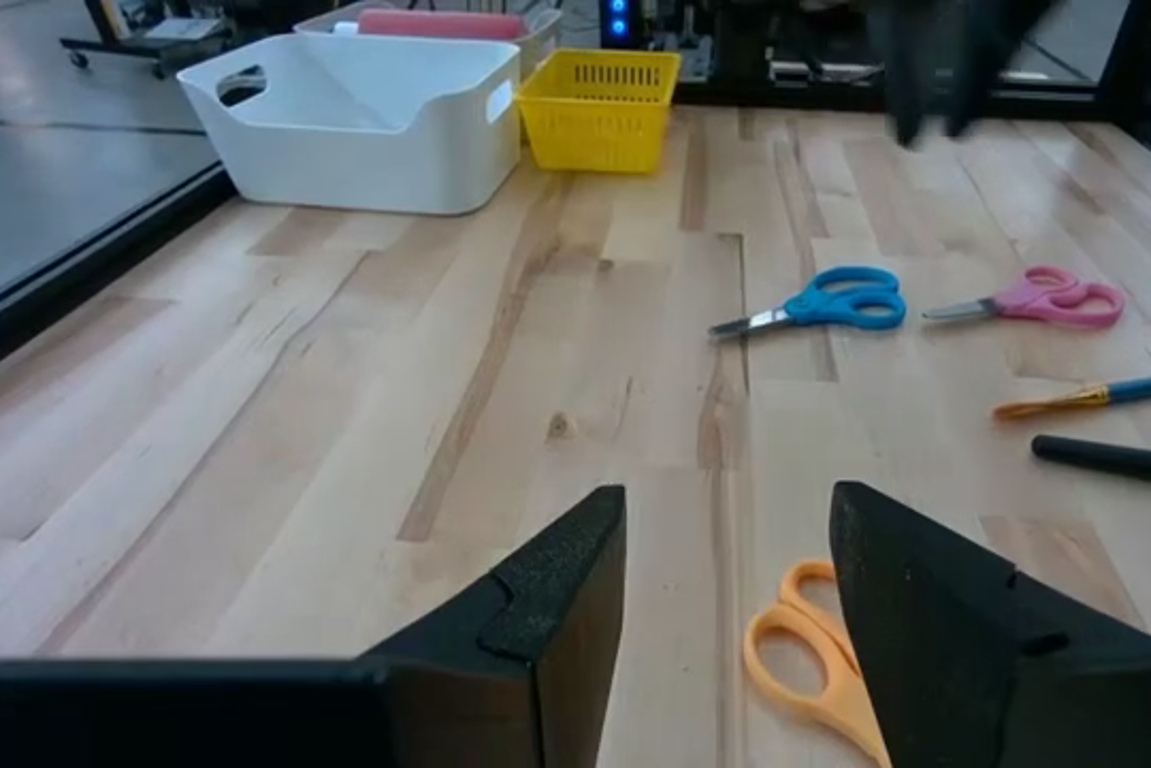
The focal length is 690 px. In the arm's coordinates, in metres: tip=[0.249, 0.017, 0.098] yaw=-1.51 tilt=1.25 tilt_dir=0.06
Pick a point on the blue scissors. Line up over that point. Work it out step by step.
Blue scissors: pixel (828, 304)
Going straight down, the gripper lands: below the picture
Error right in the picture ~ 0.078 m
Error up in the picture ~ 0.254 m
Picture right, in the arm's axes = (cos(yaw), sin(yaw)) = (cos(-1.51), sin(-1.51)) = (0.061, -0.998)
Picture up, in the arm's axes = (-sin(yaw), cos(yaw)) = (0.998, 0.061)
Move = error right * picture right + error up * picture up = 0.078 * (0.061, -0.998) + 0.254 * (0.998, 0.061) = (0.258, -0.062) m
New position = tip + move = (0.249, 0.017) + (0.258, -0.062) = (0.507, -0.045) m
Distance to move = sqrt(0.258**2 + (-0.062)**2) = 0.265 m
Already lined up (within 0.02 m)? 0.265 >= 0.02, so no
